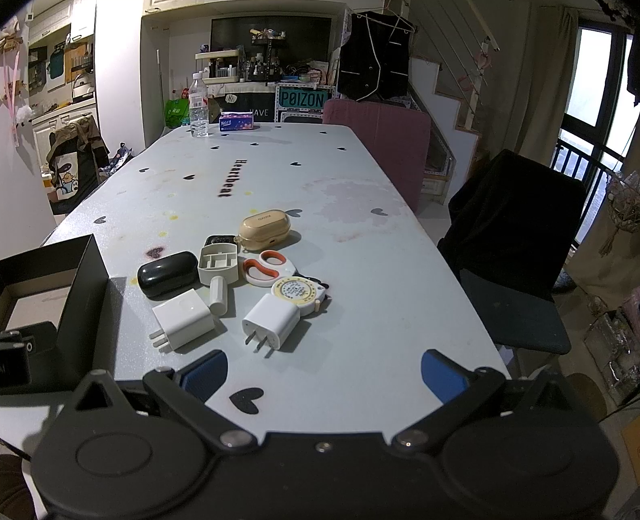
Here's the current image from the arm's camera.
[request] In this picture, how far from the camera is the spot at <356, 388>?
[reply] 24.3 cm from the camera.
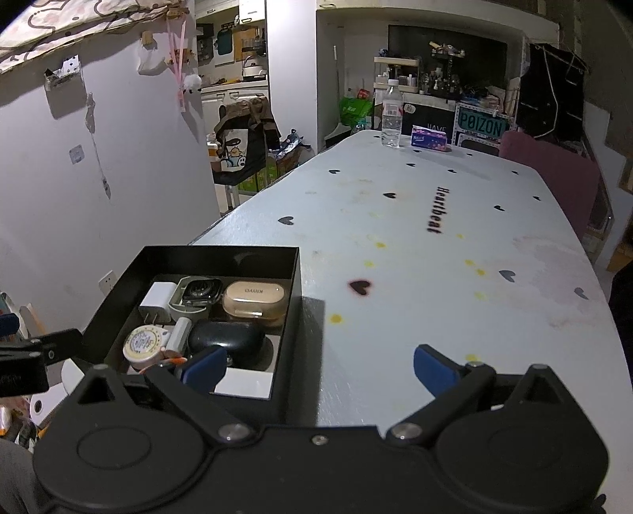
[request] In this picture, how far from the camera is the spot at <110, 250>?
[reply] 93.6 cm from the camera.
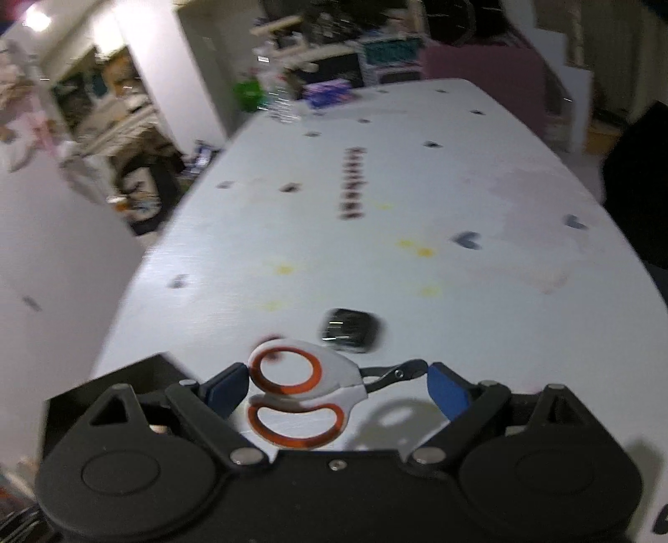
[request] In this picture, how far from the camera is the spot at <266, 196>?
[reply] 47.2 cm from the camera.
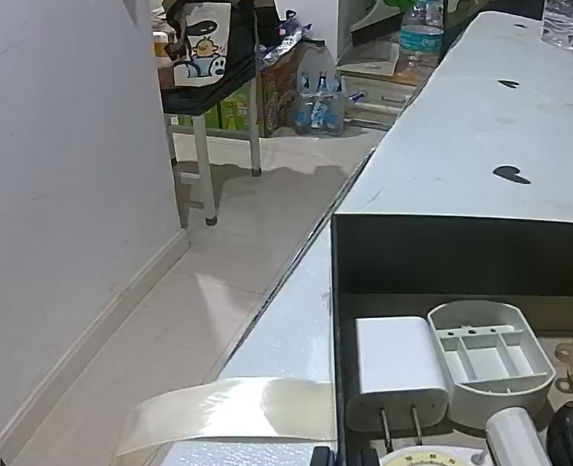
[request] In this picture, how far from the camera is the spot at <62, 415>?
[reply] 109.5 cm from the camera.
